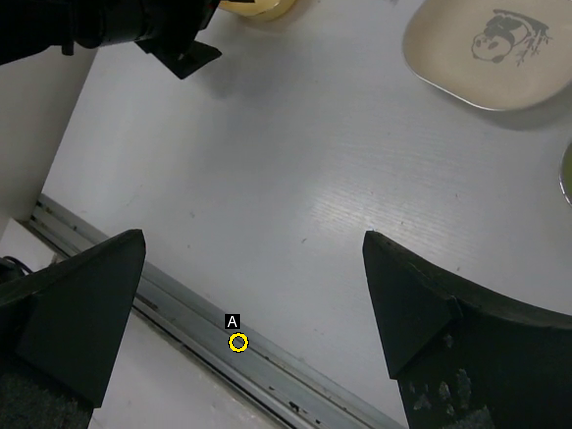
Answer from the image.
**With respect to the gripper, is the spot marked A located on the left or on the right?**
left

